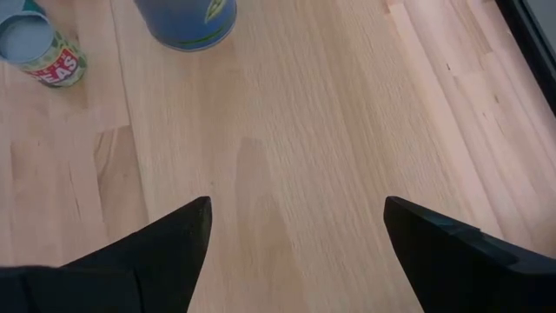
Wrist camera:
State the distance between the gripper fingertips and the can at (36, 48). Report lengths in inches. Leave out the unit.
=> 14.0
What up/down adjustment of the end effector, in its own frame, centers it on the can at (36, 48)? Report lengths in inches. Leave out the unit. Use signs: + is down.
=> -2.4
